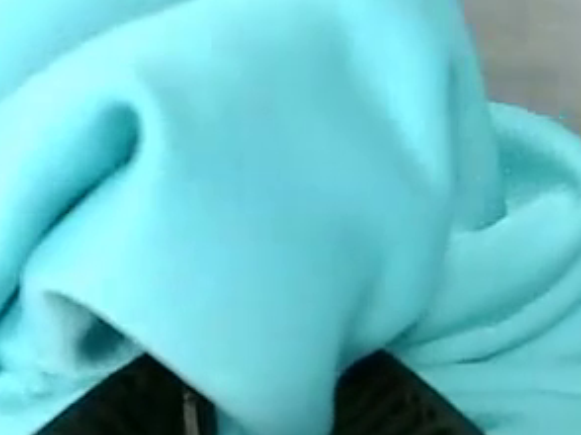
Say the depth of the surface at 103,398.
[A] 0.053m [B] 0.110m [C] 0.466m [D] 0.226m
B

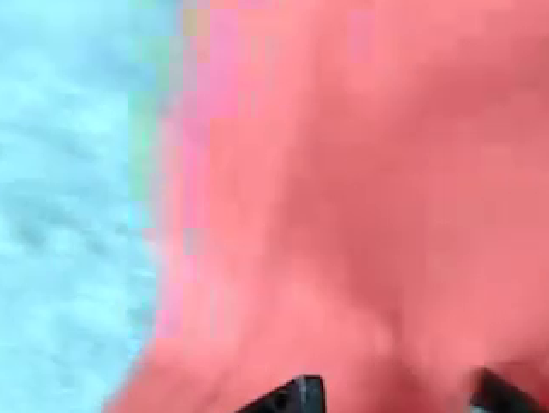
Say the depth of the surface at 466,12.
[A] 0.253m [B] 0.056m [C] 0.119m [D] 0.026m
C

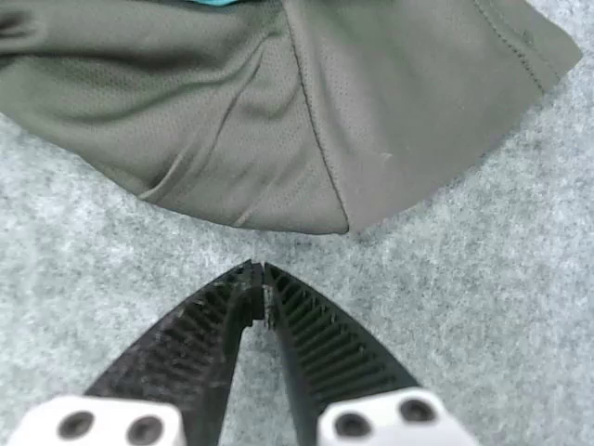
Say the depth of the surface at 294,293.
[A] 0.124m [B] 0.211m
A

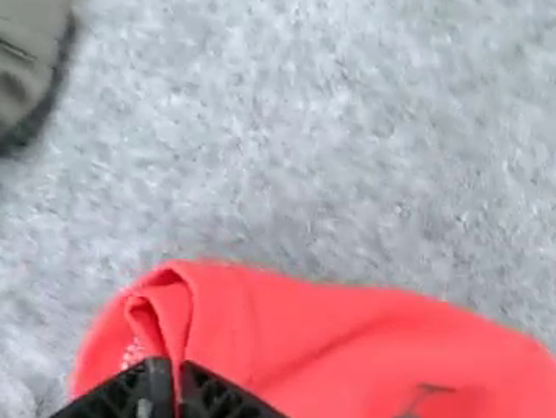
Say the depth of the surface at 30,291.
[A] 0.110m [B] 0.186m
B

